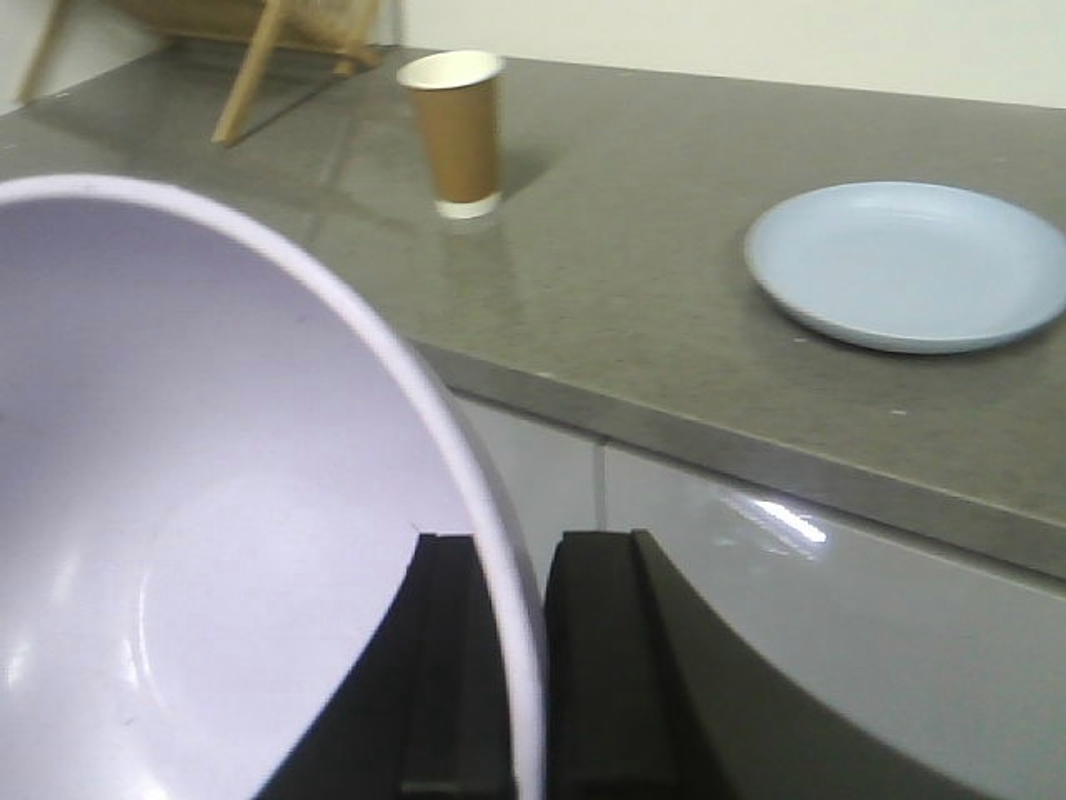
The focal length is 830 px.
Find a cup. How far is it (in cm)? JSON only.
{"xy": [463, 159], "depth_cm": 74.2}
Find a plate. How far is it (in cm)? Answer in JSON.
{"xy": [901, 267], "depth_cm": 62.9}
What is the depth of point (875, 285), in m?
0.618
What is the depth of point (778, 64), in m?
0.973
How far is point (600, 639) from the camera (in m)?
0.092
